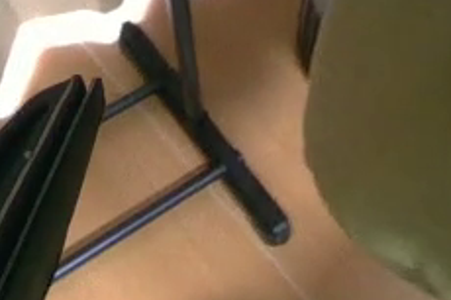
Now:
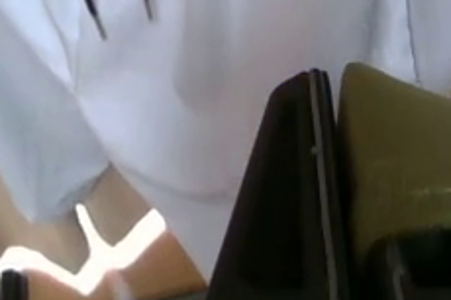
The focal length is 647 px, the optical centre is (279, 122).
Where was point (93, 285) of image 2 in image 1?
out of view
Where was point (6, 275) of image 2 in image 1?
out of view
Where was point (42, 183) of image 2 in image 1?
out of view
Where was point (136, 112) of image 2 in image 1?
out of view
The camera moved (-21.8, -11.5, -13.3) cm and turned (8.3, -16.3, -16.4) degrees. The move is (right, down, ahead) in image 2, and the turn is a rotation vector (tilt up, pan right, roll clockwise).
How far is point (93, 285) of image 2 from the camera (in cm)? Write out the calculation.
Same point in image 1: out of view, so can't triangulate
Depth: about 108.6 cm
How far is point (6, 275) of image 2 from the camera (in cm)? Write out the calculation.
Same point in image 1: out of view, so can't triangulate
Depth: about 108.6 cm
